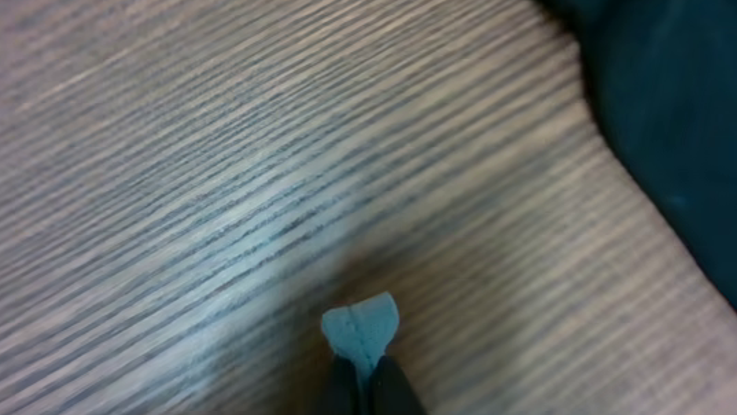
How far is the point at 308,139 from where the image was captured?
0.12 m

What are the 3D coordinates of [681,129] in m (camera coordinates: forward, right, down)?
(0.122, 0.086, -0.021)

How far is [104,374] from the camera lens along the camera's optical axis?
4.44 inches

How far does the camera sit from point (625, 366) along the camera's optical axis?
0.388ft

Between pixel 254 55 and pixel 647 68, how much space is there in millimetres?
109

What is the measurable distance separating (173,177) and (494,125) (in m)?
0.09

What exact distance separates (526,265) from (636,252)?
0.03 meters

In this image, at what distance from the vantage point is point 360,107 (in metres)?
0.13

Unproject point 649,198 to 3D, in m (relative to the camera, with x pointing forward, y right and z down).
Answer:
(0.125, 0.079, -0.002)

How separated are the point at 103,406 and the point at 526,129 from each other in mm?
135

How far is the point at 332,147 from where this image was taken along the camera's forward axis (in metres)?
0.12

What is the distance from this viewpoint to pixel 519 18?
13.2cm

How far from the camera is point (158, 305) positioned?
116mm

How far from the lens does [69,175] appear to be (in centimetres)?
12.0

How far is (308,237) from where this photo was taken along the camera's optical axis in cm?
12.0

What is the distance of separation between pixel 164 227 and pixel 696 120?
14.8 centimetres

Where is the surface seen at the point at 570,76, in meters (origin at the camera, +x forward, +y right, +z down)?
(0.130, 0.058, -0.038)

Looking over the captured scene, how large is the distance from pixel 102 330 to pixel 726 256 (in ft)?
0.55
